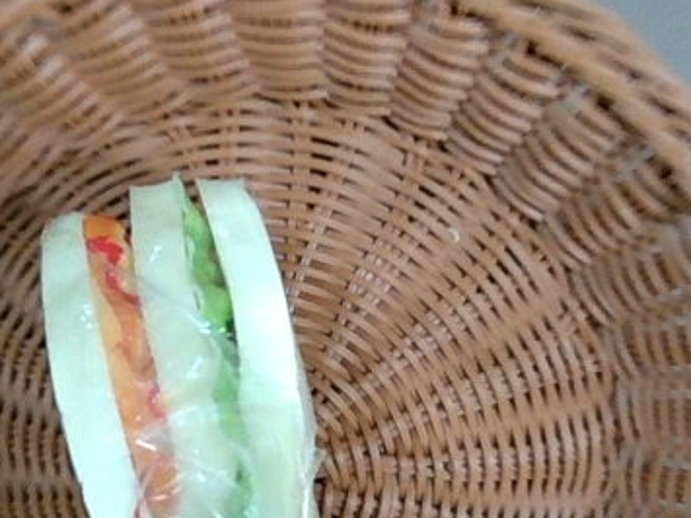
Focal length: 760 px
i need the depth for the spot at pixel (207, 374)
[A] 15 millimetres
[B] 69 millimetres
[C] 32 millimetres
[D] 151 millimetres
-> D
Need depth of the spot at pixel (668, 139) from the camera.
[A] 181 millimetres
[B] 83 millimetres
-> A
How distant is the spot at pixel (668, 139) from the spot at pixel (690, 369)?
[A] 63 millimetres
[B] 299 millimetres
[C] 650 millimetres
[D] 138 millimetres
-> A
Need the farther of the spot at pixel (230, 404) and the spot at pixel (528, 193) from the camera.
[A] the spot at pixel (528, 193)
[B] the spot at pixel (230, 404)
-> A
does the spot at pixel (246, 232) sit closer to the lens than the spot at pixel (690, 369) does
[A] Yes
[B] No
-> A
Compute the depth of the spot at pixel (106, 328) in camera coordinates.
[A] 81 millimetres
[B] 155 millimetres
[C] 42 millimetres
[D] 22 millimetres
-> B
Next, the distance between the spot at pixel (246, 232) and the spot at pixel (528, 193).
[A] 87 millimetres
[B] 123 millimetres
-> A
